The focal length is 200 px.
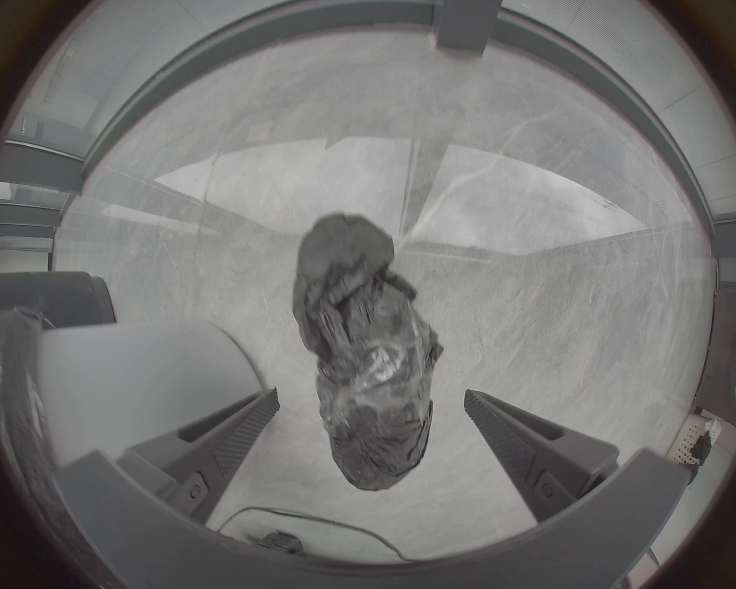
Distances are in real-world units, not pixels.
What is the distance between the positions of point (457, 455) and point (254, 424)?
0.703 ft

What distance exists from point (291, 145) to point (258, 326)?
0.189 m

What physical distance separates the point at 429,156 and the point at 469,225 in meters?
0.074

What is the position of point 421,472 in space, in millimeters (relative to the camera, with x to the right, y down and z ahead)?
(61, 201, 174)

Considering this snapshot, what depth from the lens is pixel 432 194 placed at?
157mm

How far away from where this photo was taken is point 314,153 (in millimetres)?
167

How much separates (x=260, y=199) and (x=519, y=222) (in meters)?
0.253

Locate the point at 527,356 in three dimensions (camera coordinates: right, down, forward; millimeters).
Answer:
(156, 60, 156)

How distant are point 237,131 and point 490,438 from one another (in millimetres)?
357

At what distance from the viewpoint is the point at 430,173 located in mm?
156

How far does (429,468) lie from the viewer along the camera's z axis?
0.172 metres

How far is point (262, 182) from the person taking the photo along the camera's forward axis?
0.569 ft

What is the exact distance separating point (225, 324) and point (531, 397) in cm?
33.6

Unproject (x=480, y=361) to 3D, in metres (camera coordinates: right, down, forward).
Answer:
(0.103, 0.061, 0.161)

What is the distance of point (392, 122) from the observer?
15.7 cm

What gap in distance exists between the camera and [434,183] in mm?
157

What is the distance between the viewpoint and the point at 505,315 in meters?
0.156

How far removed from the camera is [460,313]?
0.161 m
